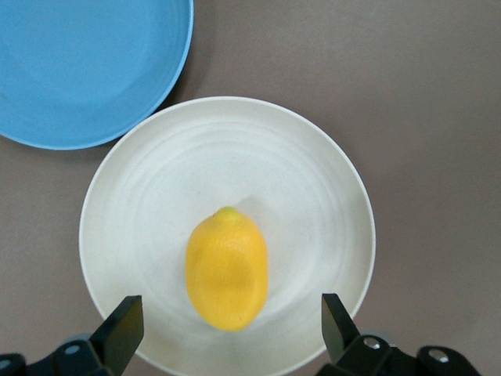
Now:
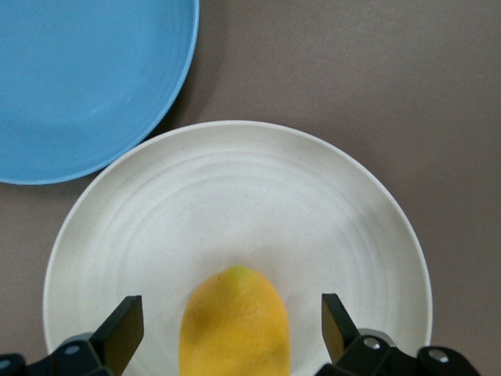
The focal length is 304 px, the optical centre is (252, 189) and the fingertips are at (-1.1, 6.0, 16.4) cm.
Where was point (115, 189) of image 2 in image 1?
[130, 153]
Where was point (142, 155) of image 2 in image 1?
[152, 125]
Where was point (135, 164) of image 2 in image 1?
[145, 132]
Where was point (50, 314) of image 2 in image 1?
[84, 250]
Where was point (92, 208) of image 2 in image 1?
[113, 168]
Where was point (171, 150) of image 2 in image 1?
[174, 121]
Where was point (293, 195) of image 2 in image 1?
[271, 156]
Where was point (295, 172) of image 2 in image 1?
[272, 138]
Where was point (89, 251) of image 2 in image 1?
[111, 204]
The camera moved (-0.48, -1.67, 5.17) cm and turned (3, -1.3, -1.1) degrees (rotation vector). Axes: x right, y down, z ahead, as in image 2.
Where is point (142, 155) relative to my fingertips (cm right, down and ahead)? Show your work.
Same point in image 1: (152, 125)
Lens distortion: small
With the camera's turn undone = (152, 125) rotated by (-3, 1.3, 1.1) degrees = (162, 140)
Disparity in x = 162 − 142 = 20 px
Pixels from centre = 162 − 252 = -90 px
Depth = (focal length × move right − pixels from centre × move ahead) / disparity = (304 × (-0.48) − (-90) × 5.17) / 20 = (-145.92 − (-465.3)) / 20 = 319.38 / 20 = 16.0 cm
Right of the camera = (x − centre x) × depth / focal length = (142 − 252) × 16.0 / 304 = -5.8 cm
Down from the camera = (y − centre y) × depth / focal length = (155 − 189) × 16.0 / 304 = -1.8 cm
Offset = (right, down, depth) − fingertips = (-5.8, -1.8, 16.0) − (-1.1, 6.0, 16.4) = (-4.7, -7.8, -0.4) cm
Would closing now pinch that exact spot? no
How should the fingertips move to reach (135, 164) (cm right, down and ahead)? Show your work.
Same point in image 1: (145, 132)
Lens distortion: small, but there's too little parallax to triangulate reliably
Depth by eye ≈ 16.5 cm
Right of the camera = (x − centre x) × depth / focal length = (135 − 252) × 16.5 / 304 = -6.4 cm
Down from the camera = (y − centre y) × depth / focal length = (164 − 189) × 16.5 / 304 = -1.4 cm
Offset = (right, down, depth) − fingertips = (-6.4, -1.4, 16.5) − (-1.1, 6.0, 16.4) = (-5.3, -7.4, 0.1) cm
Would closing now pinch that exact spot? no
